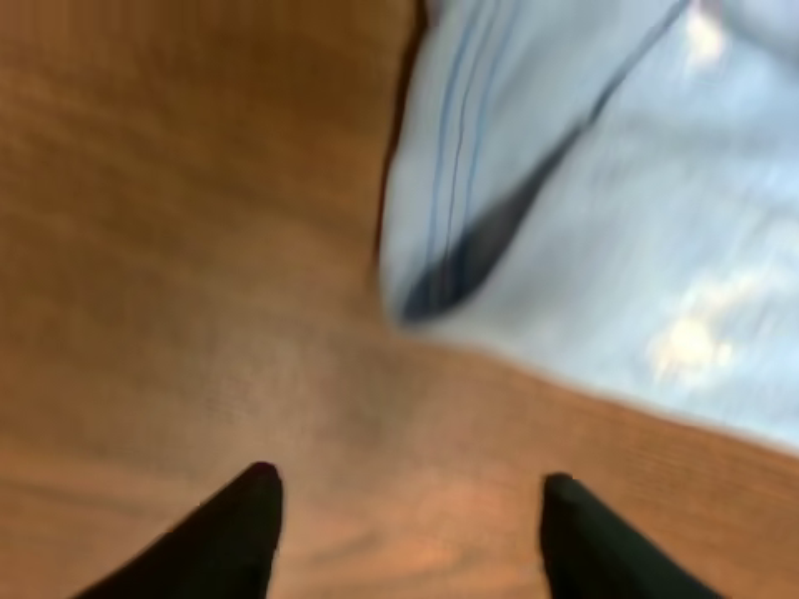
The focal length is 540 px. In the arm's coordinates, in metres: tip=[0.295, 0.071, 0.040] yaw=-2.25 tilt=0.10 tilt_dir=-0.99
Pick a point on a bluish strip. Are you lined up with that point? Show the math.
Bluish strip: at (470, 27)
Spot straight below the gripper: (406, 361)
Offset right in the image ≈ 0.013 m
Offset up in the image ≈ 0.079 m
Image right, in the arm's axes = (cos(yaw), sin(yaw)) = (cos(-2.25), sin(-2.25)) = (-0.628, -0.778)
Image up, in the arm's axes = (-sin(yaw), cos(yaw)) = (0.778, -0.628)
Move = offset right × image right + offset up × image up = 0.013 × (-0.628, -0.778) + 0.079 × (0.778, -0.628) = (0.053, -0.060) m
New position = tip + move = (0.295, 0.071) + (0.053, -0.060) = (0.348, 0.011) m
Distance to move = √(0.053² + (-0.060)²) = 0.080 m
Lined up (within 0.02 m)? 0.080 ≥ 0.02, so no
